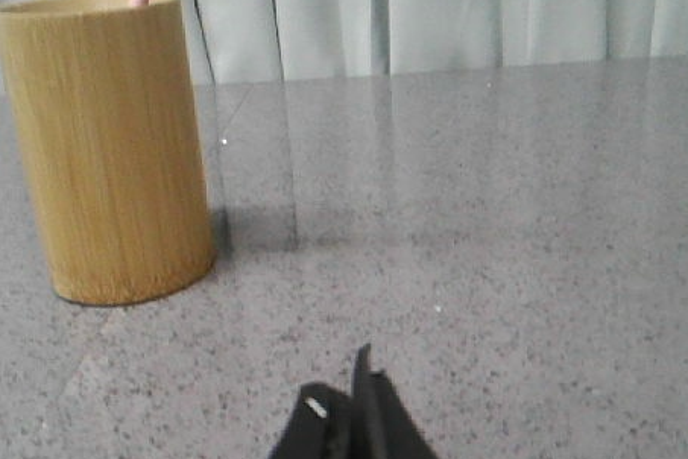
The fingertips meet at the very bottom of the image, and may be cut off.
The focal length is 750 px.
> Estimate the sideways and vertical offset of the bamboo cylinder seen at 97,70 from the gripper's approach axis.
Move 10.0 centimeters to the left and 2.5 centimeters up.
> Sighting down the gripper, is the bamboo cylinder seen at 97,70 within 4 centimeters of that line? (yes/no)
no
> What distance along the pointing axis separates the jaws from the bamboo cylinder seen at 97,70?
Something like 21.0 centimeters.
